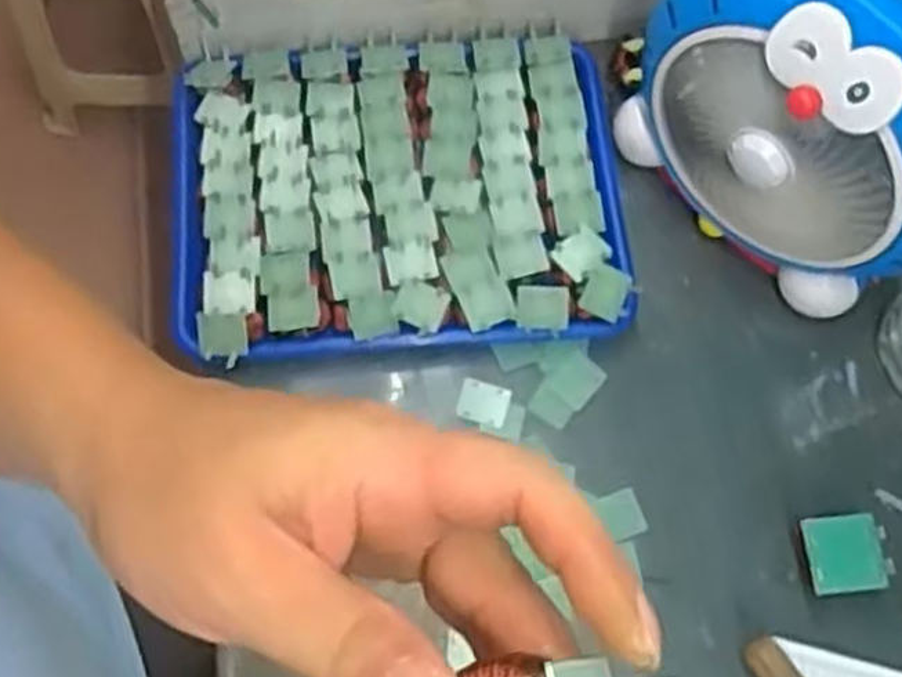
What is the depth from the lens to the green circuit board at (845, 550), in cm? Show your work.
Edge pixels: (804, 560), (890, 560)
True span parallel to the image plane ≈ 5.6 cm
Span in pixels = 890 − 804 = 86 px
Focal length ≈ 1060 px
Depth = focal length × true span / span in pixels = 1060 × 5.6 / 86 = 69.0 cm
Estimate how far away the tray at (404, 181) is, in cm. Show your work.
Edge pixels: (170, 199), (622, 199)
True span parallel to the image plane ≈ 34.2 cm
Span in pixels = 622 − 170 = 452 px
Depth = focal length × true span / span in pixels = 1060 × 34.2 / 452 = 80.2 cm
